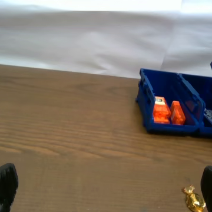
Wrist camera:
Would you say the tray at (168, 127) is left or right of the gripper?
right
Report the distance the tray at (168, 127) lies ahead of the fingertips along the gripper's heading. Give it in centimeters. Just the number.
26.1
